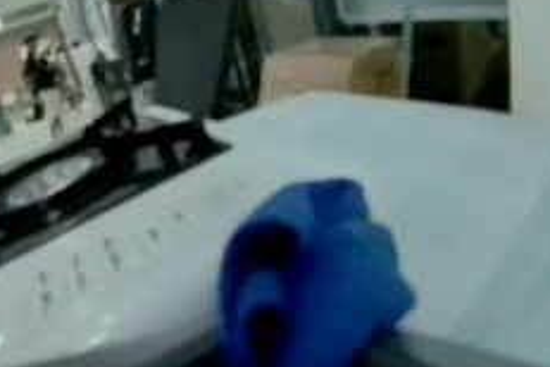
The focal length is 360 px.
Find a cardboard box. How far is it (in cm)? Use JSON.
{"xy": [341, 65], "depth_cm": 109.6}
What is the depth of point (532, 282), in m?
0.164
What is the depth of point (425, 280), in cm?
18.7
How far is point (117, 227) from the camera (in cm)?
15.1
